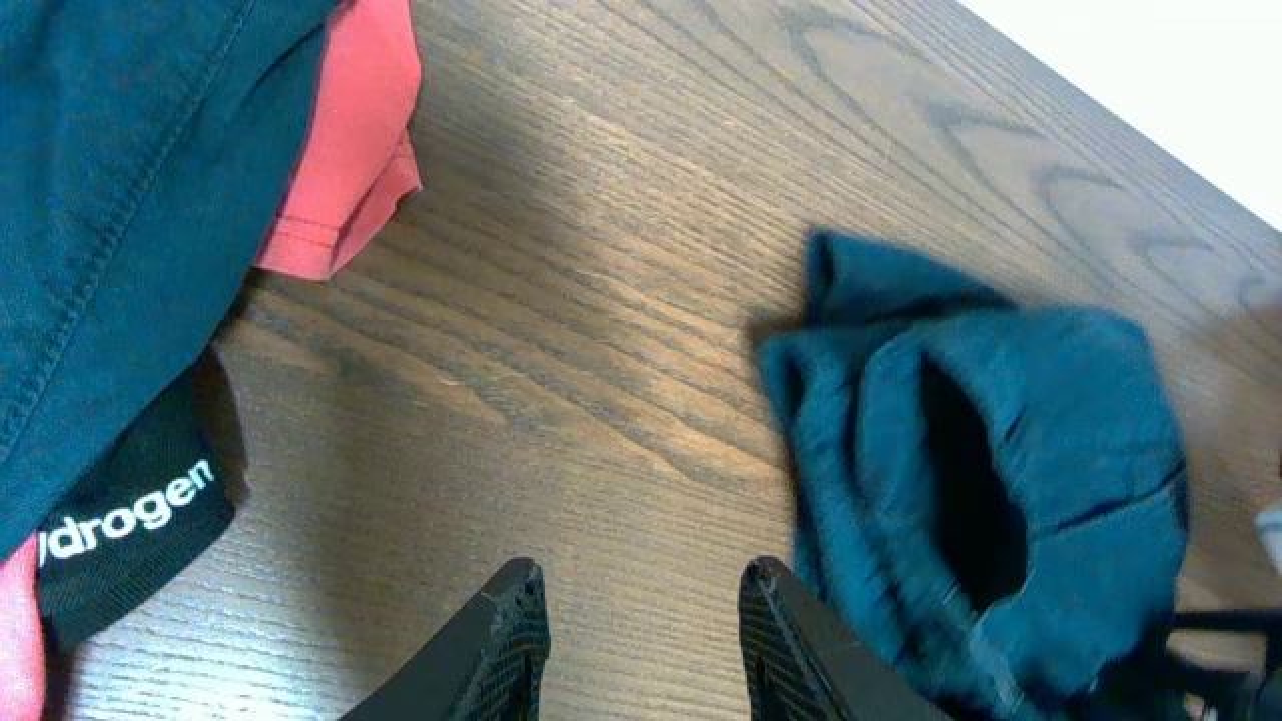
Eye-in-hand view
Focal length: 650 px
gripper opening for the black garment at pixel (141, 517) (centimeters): 3.5
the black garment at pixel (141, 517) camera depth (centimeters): 16.3
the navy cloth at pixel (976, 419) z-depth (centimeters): 31.3
